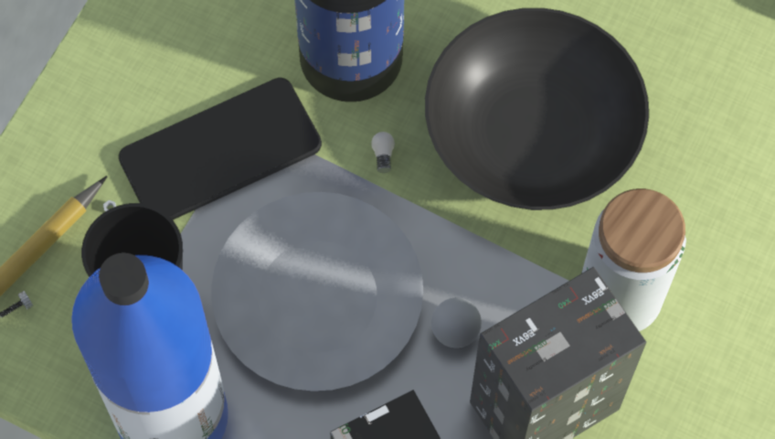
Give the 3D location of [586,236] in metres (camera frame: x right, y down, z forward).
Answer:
(0.163, 0.014, 1.550)

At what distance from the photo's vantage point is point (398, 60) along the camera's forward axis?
158.0 centimetres

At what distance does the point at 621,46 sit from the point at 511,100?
0.336ft

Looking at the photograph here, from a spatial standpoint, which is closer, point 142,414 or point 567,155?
point 142,414

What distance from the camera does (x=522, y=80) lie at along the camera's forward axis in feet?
5.24

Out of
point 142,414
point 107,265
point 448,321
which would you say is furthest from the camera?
point 448,321

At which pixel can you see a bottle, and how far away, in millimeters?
[150, 350], 1245 millimeters

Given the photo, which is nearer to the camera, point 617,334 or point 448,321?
point 617,334

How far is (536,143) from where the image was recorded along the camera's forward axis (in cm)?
157.7

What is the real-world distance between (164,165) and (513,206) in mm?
292

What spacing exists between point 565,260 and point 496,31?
202 mm

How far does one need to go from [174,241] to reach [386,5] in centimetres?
24.4

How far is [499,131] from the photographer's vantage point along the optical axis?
5.187 ft

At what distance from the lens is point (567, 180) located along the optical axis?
5.114 ft

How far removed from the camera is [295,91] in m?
1.59

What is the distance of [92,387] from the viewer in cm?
149.9

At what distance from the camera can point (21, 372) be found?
4.933ft

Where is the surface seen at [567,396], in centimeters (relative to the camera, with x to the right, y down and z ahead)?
(12.7, 12.5, 134.2)

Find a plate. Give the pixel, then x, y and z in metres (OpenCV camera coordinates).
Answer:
(317, 291), at (-0.056, 0.058, 1.526)
